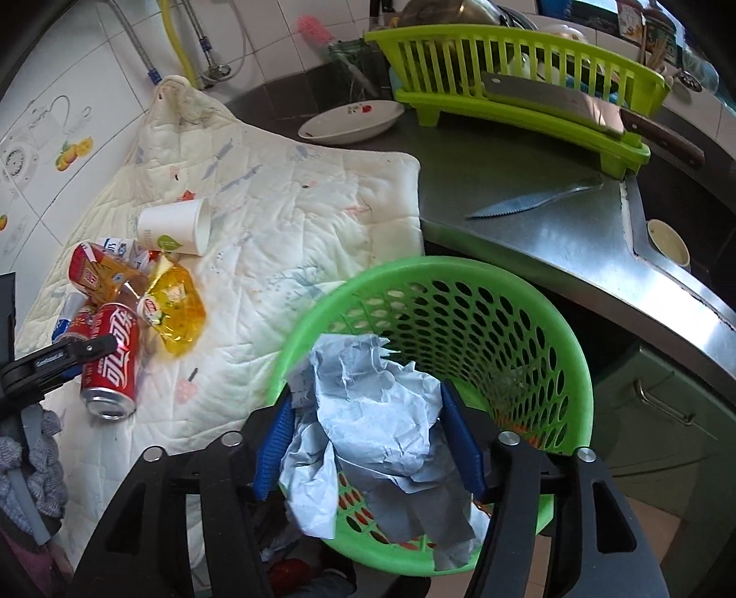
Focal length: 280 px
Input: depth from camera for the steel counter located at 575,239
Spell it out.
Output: Two hundred six millimetres
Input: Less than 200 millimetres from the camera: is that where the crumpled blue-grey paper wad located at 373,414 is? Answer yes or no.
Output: Yes
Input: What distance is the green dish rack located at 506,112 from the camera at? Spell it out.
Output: Two hundred sixty-six millimetres
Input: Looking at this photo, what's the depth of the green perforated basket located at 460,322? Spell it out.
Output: Three hundred fourteen millimetres
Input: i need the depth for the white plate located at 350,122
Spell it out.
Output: Four hundred thirty-three millimetres
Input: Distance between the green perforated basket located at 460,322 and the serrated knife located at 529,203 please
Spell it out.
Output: One hundred fifty-six millimetres
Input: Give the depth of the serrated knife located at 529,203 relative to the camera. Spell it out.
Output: Two hundred forty-one millimetres
